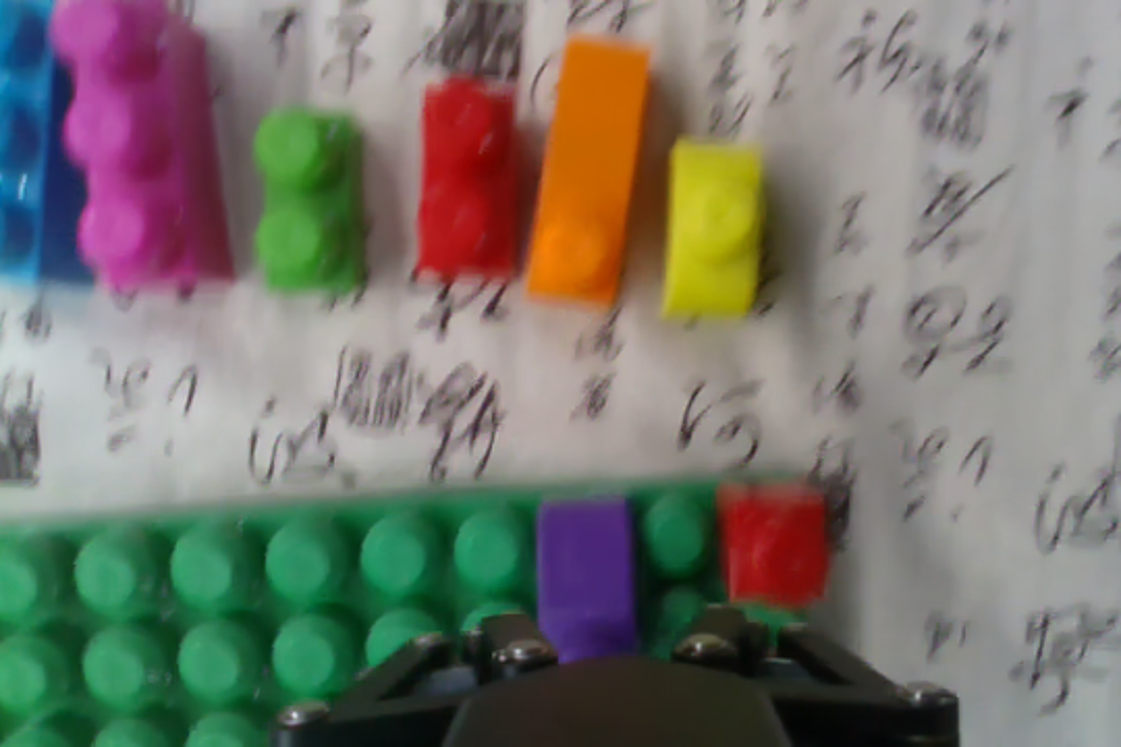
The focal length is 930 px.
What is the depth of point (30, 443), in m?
0.343
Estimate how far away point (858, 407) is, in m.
0.363
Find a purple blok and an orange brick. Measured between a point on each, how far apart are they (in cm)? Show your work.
Purple blok: pixel (586, 528), depth ≈ 31.1 cm
Orange brick: pixel (576, 258), depth ≈ 30.1 cm
Gap across the image ≈ 8.9 cm
Depth gap = 31.1 − 30.1 = 1.0 cm
Straight-line distance = √(gap across the image² + depth gap²) = √(8.9² + 1.0²) = 9.0 cm
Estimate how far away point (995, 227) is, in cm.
36.6
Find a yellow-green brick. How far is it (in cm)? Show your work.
Location: (715, 227)
Opposite edges: (710, 316), (719, 144)
Span in the image = √((719 − 710)² + (316 − 144)²) = 172 px
True span ≈ 6.1 cm
Distance = focal length × true span / span in the image = 930 × 6.1 / 172 = 33.0 cm
